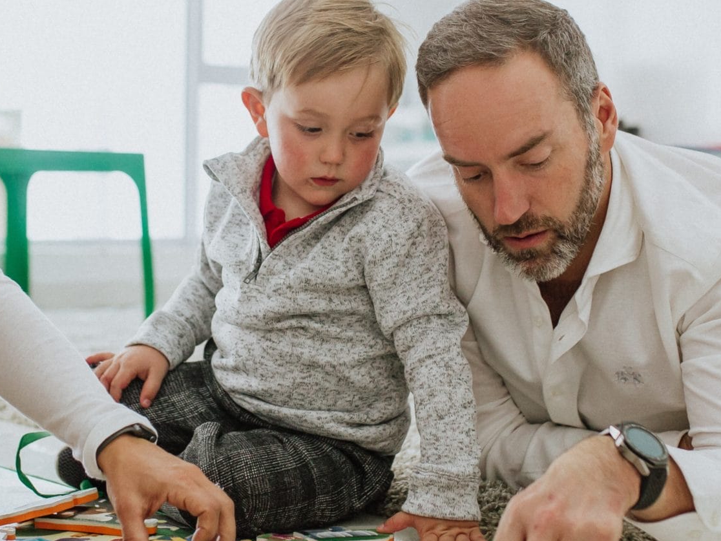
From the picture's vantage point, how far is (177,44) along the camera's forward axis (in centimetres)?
573

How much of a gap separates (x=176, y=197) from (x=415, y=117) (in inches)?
47.1

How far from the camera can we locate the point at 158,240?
578 centimetres

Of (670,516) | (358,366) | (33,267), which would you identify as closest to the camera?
(670,516)

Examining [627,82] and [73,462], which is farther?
[627,82]

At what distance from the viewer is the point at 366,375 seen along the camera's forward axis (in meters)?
1.57

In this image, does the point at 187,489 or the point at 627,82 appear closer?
the point at 187,489

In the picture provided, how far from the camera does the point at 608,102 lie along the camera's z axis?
56.7 inches

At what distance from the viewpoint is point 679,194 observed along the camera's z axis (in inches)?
58.9

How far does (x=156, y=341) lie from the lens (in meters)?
1.72

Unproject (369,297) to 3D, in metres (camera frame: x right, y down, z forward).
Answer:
(0.01, 0.03, 1.55)

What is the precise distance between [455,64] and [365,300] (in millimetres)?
342

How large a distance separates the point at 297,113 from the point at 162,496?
491 millimetres

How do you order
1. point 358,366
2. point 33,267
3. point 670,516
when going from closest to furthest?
1. point 670,516
2. point 358,366
3. point 33,267

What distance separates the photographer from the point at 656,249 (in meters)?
1.42

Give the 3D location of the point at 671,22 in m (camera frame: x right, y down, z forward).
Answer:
(1.35, -1.08, 5.39)

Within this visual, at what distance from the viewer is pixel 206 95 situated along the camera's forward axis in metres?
5.86

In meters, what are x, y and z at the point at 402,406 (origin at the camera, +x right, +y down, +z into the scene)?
(0.05, 0.18, 1.63)

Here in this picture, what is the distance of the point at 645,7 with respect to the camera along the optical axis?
18.0ft

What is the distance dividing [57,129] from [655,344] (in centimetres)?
427

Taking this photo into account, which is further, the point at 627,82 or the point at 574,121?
the point at 627,82

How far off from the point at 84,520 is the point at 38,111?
4.08m

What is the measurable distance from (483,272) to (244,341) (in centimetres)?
32
